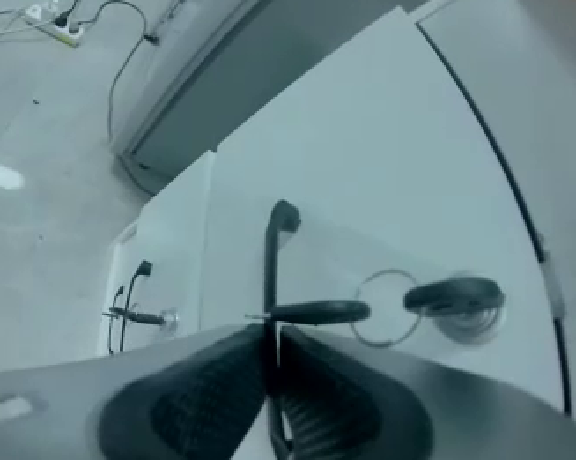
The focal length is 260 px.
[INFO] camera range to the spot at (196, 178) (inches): 9.2
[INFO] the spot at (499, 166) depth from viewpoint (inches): 3.2
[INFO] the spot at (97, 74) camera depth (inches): 22.6
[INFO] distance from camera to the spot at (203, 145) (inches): 22.1
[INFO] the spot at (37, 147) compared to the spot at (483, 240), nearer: spot at (483, 240)
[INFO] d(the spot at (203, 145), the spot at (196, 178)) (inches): 14.7
